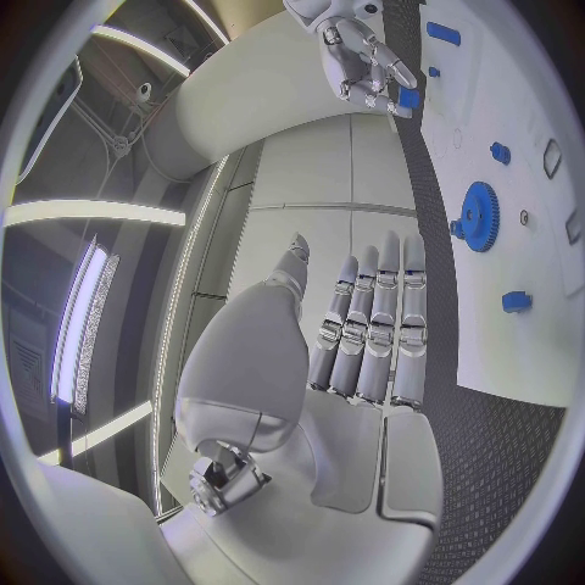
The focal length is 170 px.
1. Where along the depth axis is the spot at (273, 221), counting from the camera? Answer in centimetres. Number only.
107.7
2. Where along the depth axis is the spot at (215, 282), counting from the camera? Answer in centimetres. Number only.
153.5
3. Where along the depth axis is the spot at (255, 267), counting from the camera? Answer in centimetres. Number only.
107.1
4. Where along the depth axis is the spot at (212, 256), counting from the camera? Answer in centimetres. Number only.
159.8
5. Where along the depth axis is the spot at (194, 174), counting from the camera? Answer in centimetres. Number only.
146.6
6. Where along the depth axis is the spot at (372, 145), counting from the camera? Answer in centimetres. Number only.
92.0
7. distance from camera to the spot at (322, 152)? Answer in centimetres. Number only.
103.2
8. Determine the distance from the spot at (212, 256) to the spot at (255, 267). Answer in centimetres. Number only.
82.2
